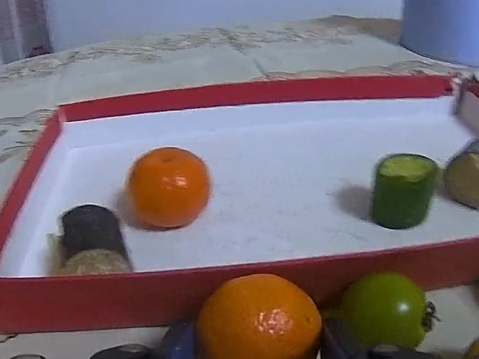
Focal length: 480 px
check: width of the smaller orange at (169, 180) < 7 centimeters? Yes
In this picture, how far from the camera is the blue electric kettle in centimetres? Close to 47.2 centimeters.
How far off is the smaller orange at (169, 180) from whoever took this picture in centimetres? Maybe 22.7 centimeters.
